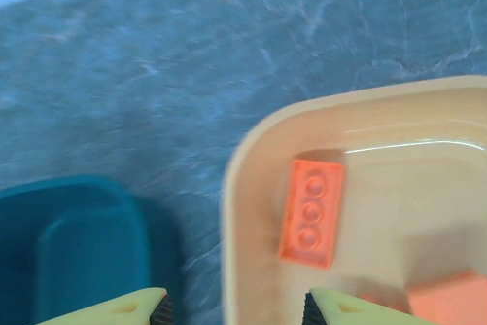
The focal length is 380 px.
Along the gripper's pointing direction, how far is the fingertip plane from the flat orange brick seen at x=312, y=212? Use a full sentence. Projected onto the approach axis, the distance from the fingertips to the flat orange brick seen at x=312, y=212 comes to 129 mm.
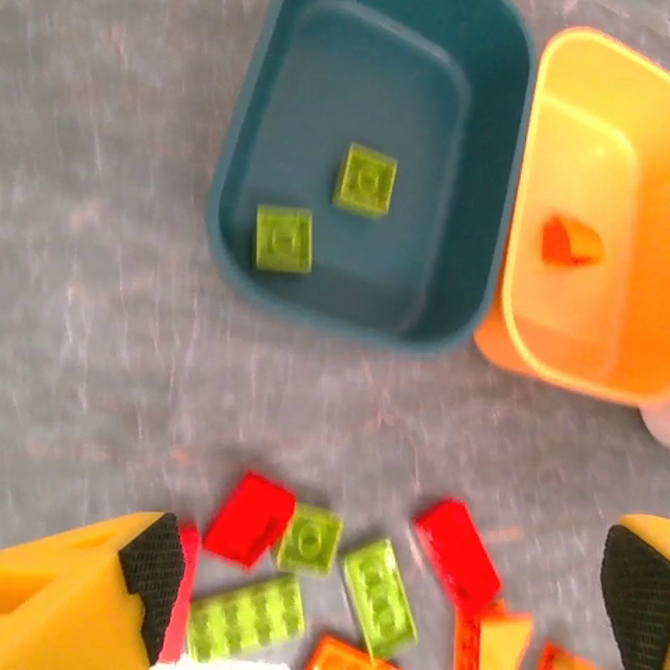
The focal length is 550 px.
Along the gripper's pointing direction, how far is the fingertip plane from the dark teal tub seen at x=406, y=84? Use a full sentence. Projected onto the approach axis, the distance from the fingertips to the dark teal tub seen at x=406, y=84 comes to 353 mm.
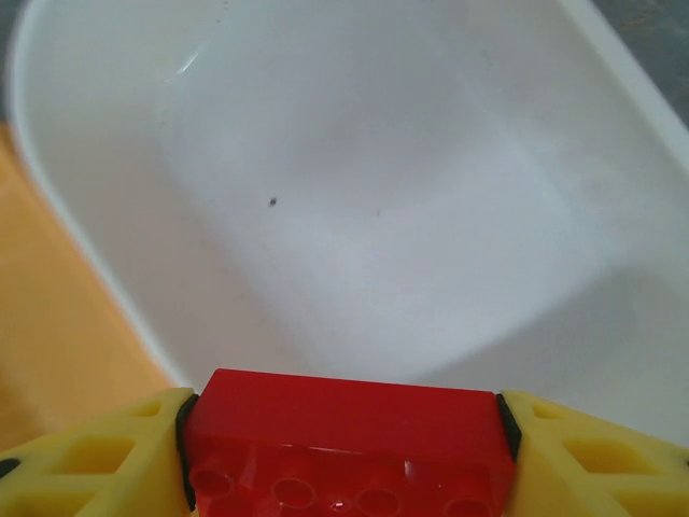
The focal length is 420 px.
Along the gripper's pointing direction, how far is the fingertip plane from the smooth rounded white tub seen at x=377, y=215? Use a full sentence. Projected onto the approach axis, the distance from the fingertips to the smooth rounded white tub seen at x=377, y=215 comes to 104 mm.
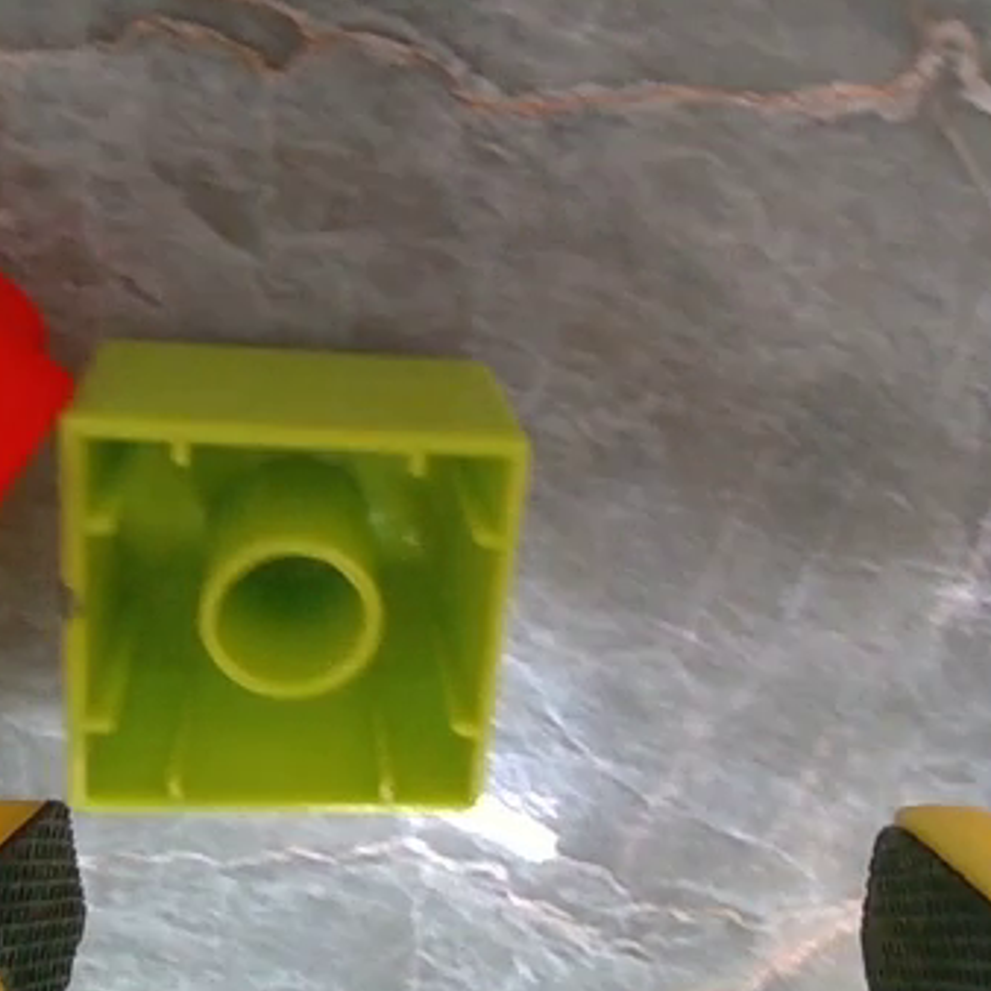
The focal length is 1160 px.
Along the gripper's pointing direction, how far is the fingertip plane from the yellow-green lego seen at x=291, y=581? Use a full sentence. Projected onto the approach axis, the distance from the fingertips to the yellow-green lego seen at x=291, y=581 comes to 7 mm.
